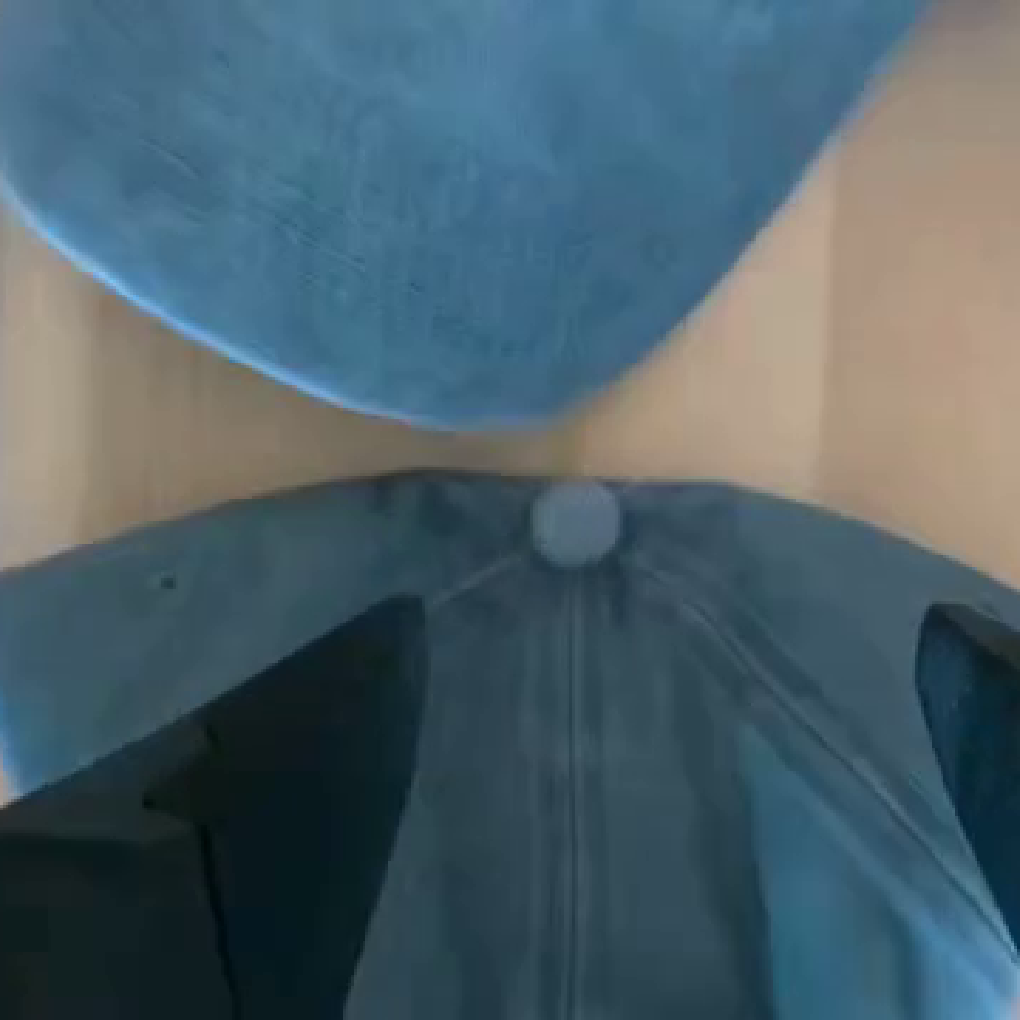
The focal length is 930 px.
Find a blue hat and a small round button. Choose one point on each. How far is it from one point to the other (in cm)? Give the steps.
Blue hat: at (426, 196), depth ≈ 16.0 cm
Small round button: at (576, 514), depth ≈ 16.8 cm
Gap in the image plane ≈ 6.1 cm
Depth gap = 16.8 − 16.0 = 0.8 cm
Straight-line distance = √(gap in the image plane² + depth gap²) = √(6.1² + 0.8²) = 6.2 cm
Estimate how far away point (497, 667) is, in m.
0.164
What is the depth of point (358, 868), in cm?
8.7
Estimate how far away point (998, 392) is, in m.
0.185
